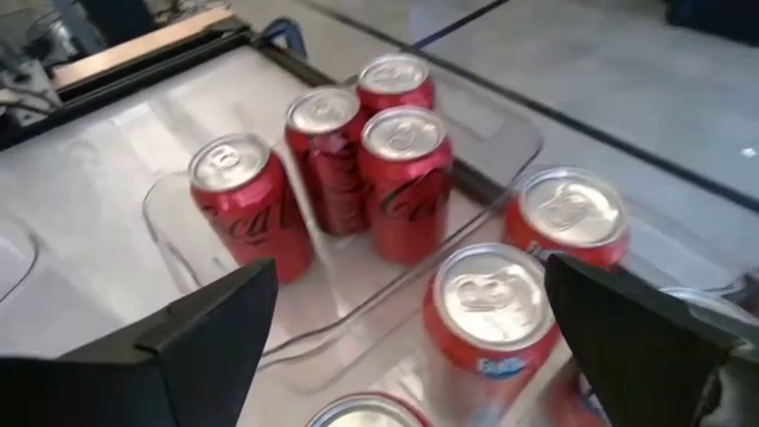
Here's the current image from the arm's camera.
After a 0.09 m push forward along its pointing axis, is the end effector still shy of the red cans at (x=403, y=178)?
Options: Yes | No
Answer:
Yes
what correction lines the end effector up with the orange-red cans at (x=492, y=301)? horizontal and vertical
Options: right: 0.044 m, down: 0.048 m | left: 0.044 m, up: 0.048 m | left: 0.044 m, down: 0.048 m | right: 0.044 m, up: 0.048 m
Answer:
right: 0.044 m, down: 0.048 m
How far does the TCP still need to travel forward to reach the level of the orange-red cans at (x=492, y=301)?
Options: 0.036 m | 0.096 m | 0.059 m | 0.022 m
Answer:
0.059 m
